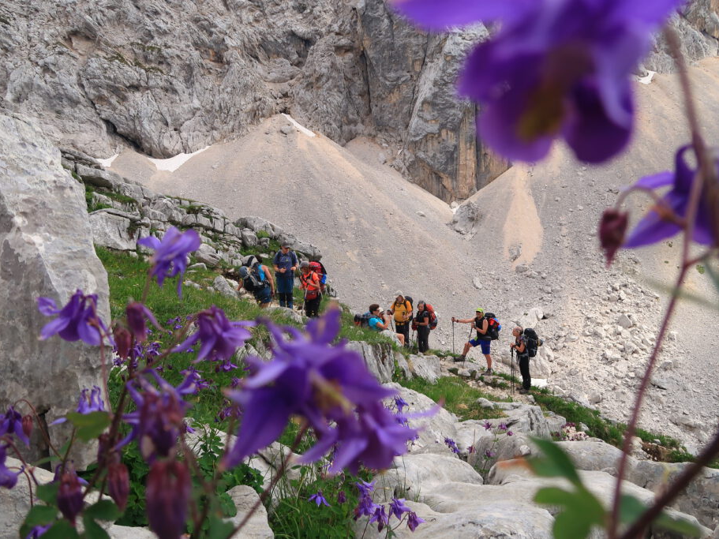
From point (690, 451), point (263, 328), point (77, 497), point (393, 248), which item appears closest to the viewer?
point (77, 497)

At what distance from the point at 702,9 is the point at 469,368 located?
204 ft

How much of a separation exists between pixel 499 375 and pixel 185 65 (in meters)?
49.3

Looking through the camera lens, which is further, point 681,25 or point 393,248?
point 681,25

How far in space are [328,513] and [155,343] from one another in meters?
2.88

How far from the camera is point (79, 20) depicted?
46575 mm

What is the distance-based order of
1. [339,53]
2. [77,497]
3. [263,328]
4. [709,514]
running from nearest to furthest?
[77,497] → [709,514] → [263,328] → [339,53]

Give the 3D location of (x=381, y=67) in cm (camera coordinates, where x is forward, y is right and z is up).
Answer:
(5778, 276, 2536)

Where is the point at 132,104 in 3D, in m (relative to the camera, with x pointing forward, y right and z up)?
(46.49, -23.11, 16.82)

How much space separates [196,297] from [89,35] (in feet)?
161

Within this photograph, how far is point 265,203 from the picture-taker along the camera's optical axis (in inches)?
1565

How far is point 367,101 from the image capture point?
2371 inches

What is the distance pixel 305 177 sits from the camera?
4304cm

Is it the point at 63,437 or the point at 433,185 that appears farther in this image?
the point at 433,185

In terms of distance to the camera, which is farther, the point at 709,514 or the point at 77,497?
the point at 709,514

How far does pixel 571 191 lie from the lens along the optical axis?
42643 millimetres

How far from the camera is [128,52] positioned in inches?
1907

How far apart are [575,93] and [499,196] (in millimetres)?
48416

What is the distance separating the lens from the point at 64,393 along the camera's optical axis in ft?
12.0

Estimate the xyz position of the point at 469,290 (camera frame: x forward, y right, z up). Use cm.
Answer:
(3566, 852, -164)

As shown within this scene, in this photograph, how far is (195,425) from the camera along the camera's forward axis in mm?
4363

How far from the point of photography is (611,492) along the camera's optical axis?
4.77 m

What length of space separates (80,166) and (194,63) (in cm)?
3164
